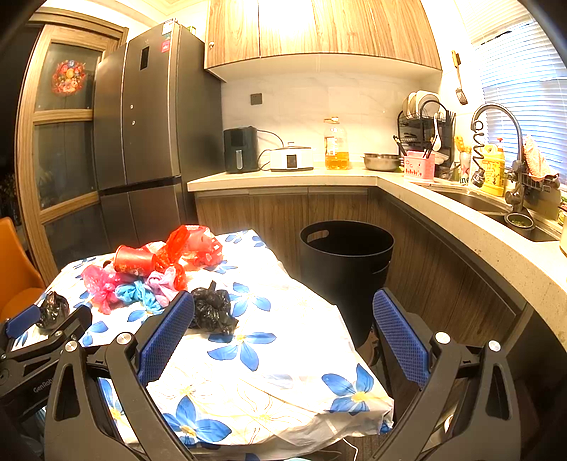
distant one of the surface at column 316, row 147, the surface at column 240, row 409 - The surface at column 316, row 147.
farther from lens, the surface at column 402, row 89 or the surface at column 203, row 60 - The surface at column 402, row 89.
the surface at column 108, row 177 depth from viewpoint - 103 centimetres.
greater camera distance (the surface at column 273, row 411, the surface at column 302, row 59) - The surface at column 302, row 59.
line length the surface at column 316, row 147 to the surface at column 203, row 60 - 102 centimetres.
